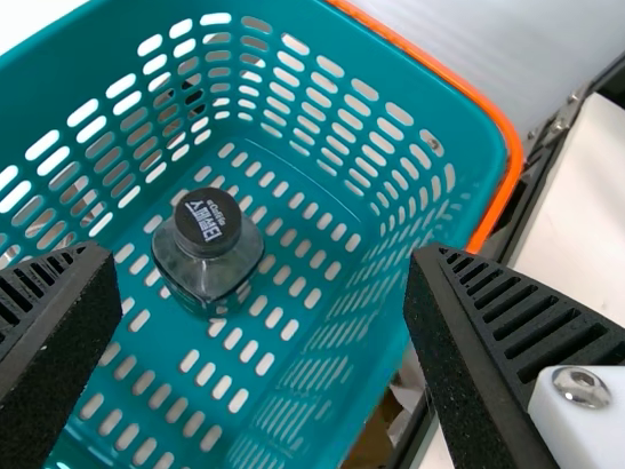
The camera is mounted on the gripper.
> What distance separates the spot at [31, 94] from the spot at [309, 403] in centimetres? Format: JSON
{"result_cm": 24.0}
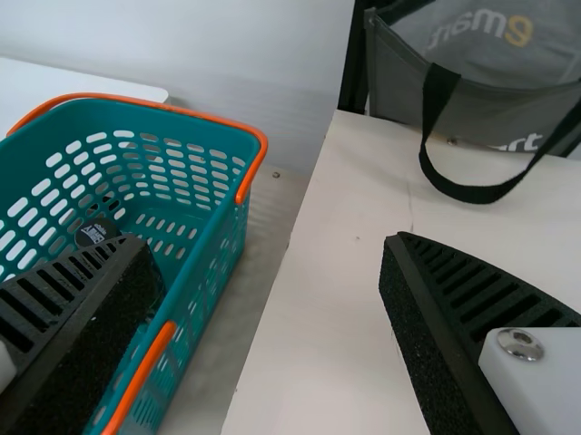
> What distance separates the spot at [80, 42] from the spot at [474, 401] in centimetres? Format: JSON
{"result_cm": 94.7}
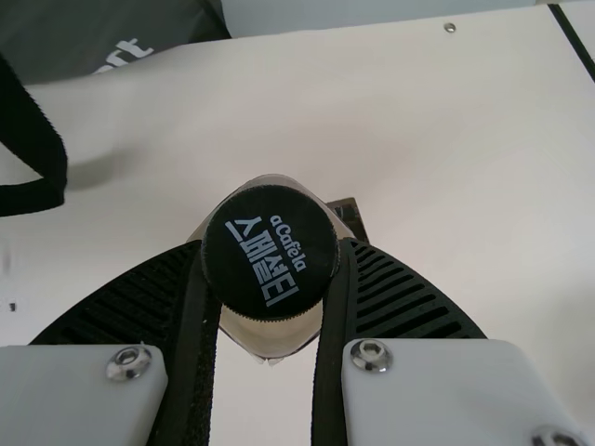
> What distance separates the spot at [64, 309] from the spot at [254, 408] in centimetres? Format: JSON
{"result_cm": 16.5}
